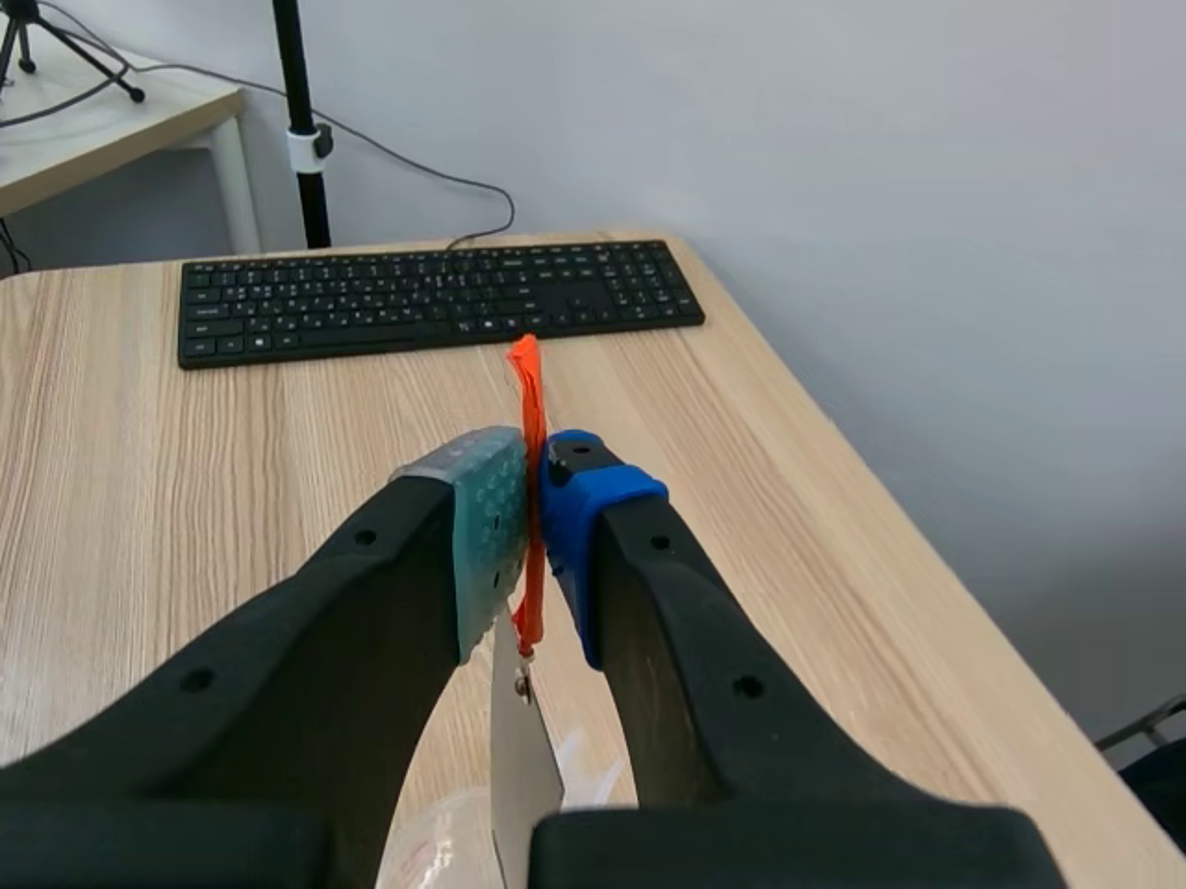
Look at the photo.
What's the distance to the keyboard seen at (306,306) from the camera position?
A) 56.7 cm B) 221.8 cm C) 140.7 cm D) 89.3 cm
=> A
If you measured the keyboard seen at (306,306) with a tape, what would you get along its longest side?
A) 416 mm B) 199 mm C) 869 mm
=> A
